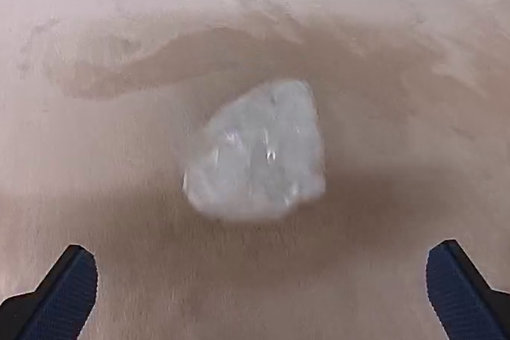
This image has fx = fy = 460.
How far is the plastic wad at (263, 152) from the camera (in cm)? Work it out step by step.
True size ≈ 5.1 cm
Endpoints: (184, 170), (322, 140)
Size in pixels = √((322 - 184)² + (170 - 140)²) = 141 px
Distance = focal length · true size / size in pixels = 460 · 5.1 / 141 = 16.6 cm
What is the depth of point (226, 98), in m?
0.225
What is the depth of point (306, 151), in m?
0.164
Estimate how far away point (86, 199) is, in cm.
17.6
